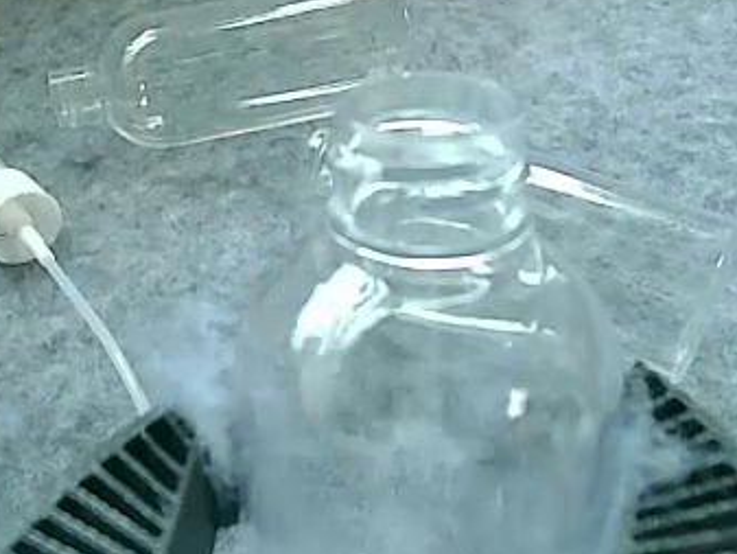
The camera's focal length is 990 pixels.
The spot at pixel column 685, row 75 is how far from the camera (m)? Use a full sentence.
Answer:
The spot at pixel column 685, row 75 sits 0.337 m from the camera.
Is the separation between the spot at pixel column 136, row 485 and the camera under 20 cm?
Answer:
Yes.
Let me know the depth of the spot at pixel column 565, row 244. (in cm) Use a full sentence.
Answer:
Relative to the camera, the spot at pixel column 565, row 244 sits at a depth of 28.3 cm.
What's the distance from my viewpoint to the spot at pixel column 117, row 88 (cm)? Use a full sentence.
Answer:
The camera sees the spot at pixel column 117, row 88 at a depth of 29.5 cm.
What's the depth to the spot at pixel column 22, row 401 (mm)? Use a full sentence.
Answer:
The z-distance from the camera to the spot at pixel column 22, row 401 is 242 mm.
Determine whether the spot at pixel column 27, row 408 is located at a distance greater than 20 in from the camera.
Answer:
No.
